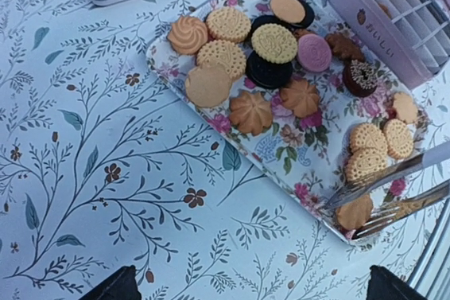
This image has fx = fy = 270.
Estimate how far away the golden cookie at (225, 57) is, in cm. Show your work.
True span ≈ 4.6 cm
Edges: (201, 47), (245, 67)
Span in the image = sqrt((245 - 201)^2 + (67 - 47)^2) = 48 px
Depth = focal length * true span / span in the image = 270 * 4.6 / 48 = 25.9 cm
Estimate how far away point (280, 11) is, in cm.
27.2
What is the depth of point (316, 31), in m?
0.306
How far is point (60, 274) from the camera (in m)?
0.177
